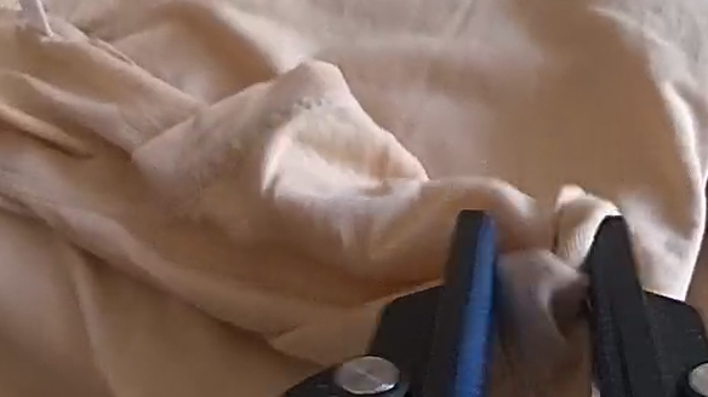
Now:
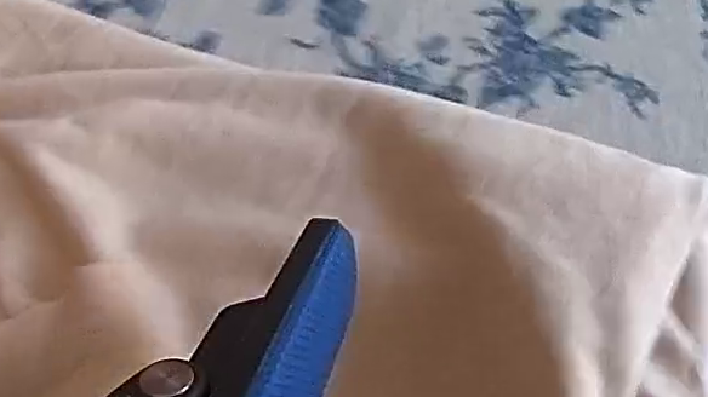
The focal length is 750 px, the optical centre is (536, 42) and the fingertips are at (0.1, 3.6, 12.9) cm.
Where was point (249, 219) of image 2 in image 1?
[411, 44]
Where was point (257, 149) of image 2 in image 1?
out of view
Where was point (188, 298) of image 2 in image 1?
[365, 102]
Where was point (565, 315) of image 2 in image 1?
[669, 74]
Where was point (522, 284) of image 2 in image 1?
[635, 57]
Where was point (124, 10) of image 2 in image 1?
out of view
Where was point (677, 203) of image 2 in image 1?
out of view
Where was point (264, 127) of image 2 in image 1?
out of view
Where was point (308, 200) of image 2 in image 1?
[460, 25]
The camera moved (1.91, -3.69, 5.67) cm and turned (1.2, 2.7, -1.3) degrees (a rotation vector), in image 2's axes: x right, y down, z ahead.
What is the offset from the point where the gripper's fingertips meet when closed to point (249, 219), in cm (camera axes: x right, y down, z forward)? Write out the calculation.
Same point in image 1: (411, 44)
Lens distortion: too large to triangulate
Depth ~ 15.9 cm
Right of the camera ~ -6.6 cm
Down from the camera ~ 4.1 cm
From the fingertips = (right, down, depth) - fingertips = (-6.6, 4.1, 15.9) - (0.1, 3.6, 12.9) = (-6.7, 0.5, 3.0) cm
Would the fingertips close on that exact spot? no
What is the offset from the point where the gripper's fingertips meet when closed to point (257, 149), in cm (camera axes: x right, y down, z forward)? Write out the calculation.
Same point in image 1: out of view, so can't triangulate
Depth ~ 17.4 cm
Right of the camera ~ -6.9 cm
Down from the camera ~ 2.6 cm
From the fingertips = (right, down, depth) - fingertips = (-6.9, 2.6, 17.4) - (0.1, 3.6, 12.9) = (-7.0, -1.0, 4.5) cm
Would the fingertips close on that exact spot? no
